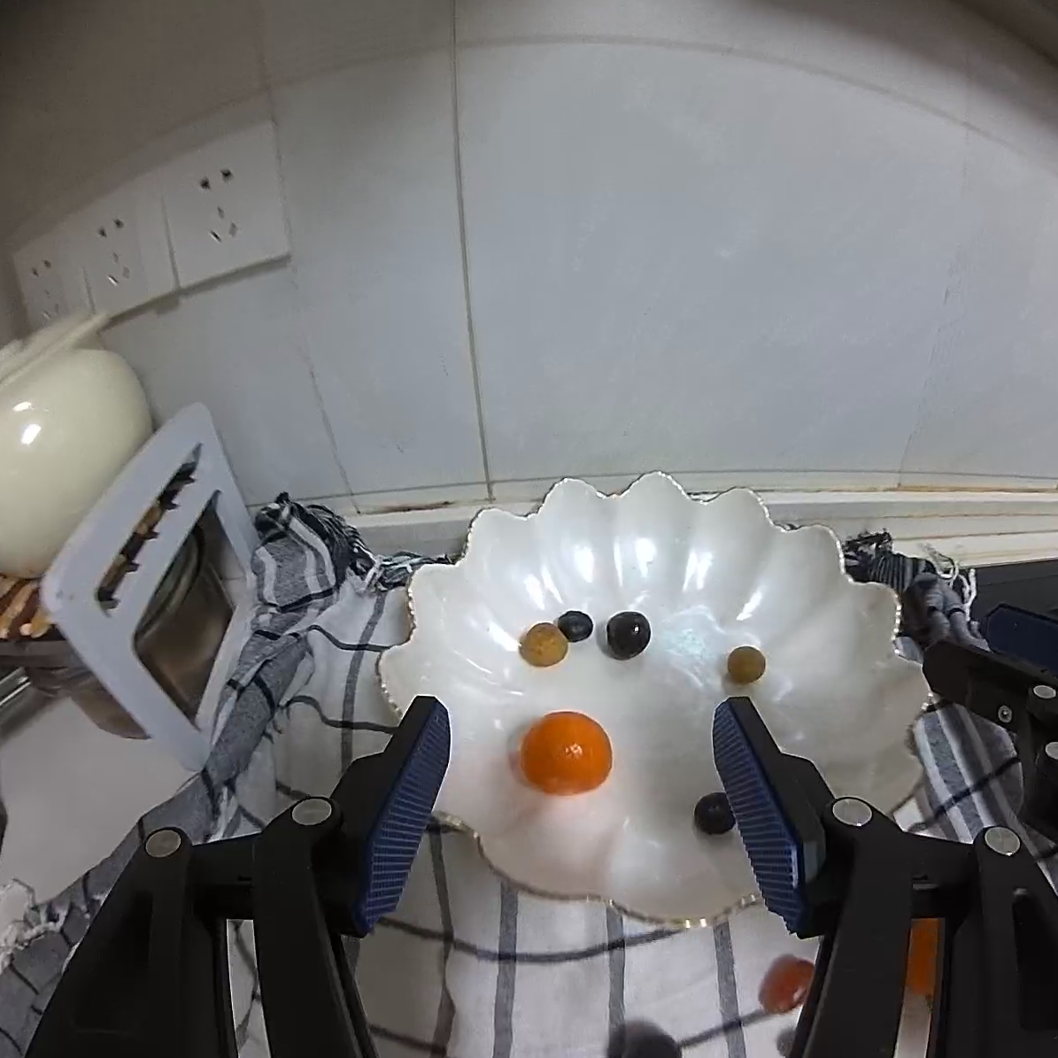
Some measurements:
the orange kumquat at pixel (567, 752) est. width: 1.9 inches
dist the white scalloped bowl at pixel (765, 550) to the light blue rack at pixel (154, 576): 15.0 inches
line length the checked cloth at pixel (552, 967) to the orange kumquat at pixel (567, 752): 4.3 inches
